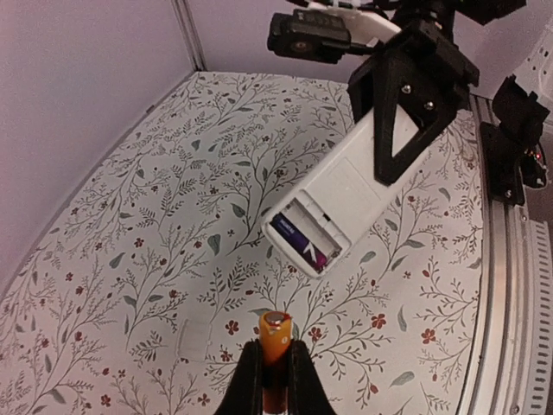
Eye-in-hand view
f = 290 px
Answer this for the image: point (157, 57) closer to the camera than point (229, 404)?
No
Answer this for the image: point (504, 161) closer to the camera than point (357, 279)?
No
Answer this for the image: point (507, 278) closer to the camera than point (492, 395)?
No
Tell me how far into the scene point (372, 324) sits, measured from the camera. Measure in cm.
30.1 cm
